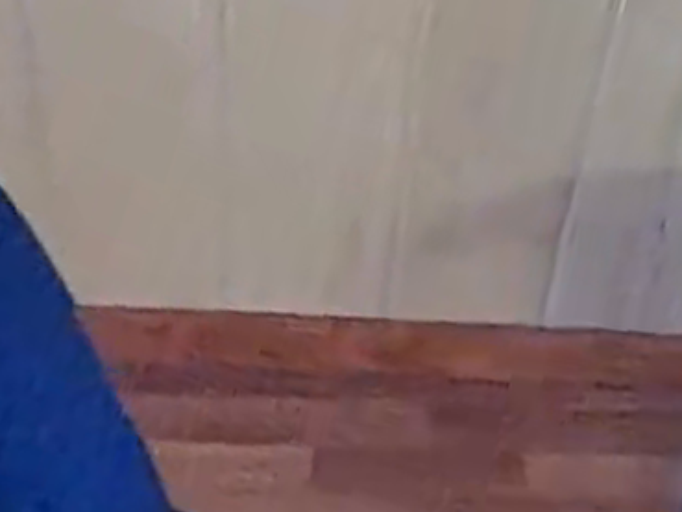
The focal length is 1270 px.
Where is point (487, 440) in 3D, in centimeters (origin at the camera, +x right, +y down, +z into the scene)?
(18.0, 22.2, 155.9)

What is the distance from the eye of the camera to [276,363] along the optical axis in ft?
5.230

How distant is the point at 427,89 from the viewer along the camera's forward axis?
1.403 meters

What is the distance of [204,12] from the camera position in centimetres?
138.3

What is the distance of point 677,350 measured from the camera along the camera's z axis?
153.6 centimetres

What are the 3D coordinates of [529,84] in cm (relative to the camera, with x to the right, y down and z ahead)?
(20.7, -18.8, 137.0)

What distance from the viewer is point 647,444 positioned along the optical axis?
152.8 centimetres

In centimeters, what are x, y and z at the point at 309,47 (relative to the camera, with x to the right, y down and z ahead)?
(-3.3, -23.1, 139.7)

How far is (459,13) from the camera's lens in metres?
1.328

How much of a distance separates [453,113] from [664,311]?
0.361 metres

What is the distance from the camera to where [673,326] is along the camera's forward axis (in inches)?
60.14

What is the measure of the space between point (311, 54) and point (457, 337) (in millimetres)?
407

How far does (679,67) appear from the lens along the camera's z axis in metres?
1.315

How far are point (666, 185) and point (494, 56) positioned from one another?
0.245 metres

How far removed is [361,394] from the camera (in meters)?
1.586

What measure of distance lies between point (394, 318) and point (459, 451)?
0.586 ft
